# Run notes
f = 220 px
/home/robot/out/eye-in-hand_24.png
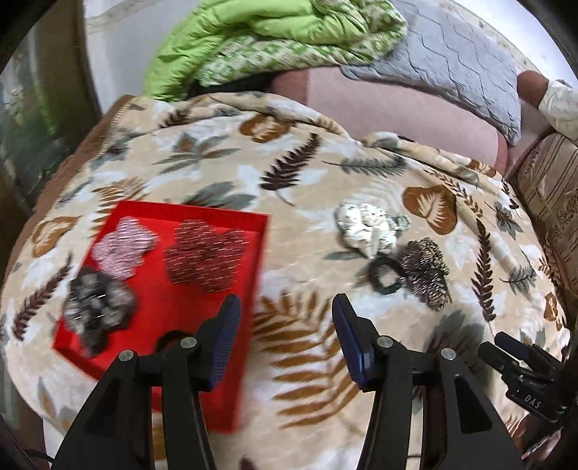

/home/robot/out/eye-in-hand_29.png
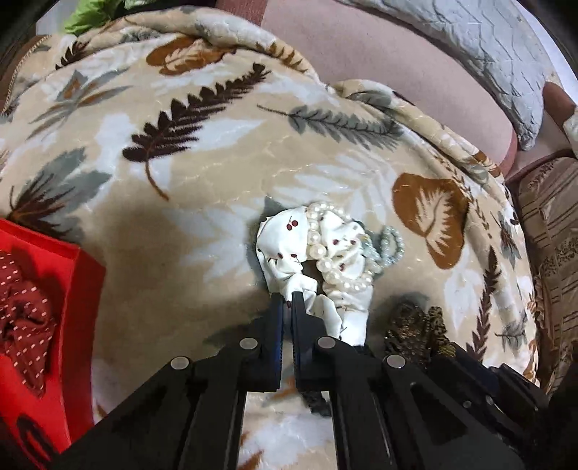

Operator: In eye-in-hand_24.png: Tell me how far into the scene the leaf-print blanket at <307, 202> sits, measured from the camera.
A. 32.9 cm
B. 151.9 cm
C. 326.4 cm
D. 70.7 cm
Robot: A
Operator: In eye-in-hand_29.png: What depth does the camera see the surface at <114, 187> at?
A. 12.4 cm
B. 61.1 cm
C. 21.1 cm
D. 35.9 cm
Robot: A
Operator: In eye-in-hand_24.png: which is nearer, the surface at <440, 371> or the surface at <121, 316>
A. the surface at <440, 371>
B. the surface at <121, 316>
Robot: A
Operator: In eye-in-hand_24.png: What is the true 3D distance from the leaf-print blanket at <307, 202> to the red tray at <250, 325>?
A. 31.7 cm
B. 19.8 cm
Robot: B
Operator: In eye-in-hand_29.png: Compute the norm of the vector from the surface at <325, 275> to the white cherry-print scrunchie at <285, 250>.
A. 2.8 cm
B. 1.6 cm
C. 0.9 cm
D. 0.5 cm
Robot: A
